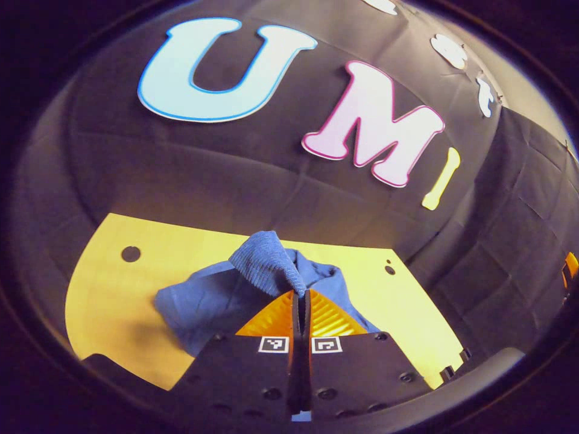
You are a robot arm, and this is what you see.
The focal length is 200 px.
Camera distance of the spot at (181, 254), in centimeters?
46 cm
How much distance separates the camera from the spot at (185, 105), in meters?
0.25 m
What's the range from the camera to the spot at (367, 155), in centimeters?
43 cm
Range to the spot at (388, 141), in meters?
0.41 m
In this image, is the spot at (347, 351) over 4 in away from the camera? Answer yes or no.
no
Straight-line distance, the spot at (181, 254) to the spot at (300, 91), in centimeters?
52 cm
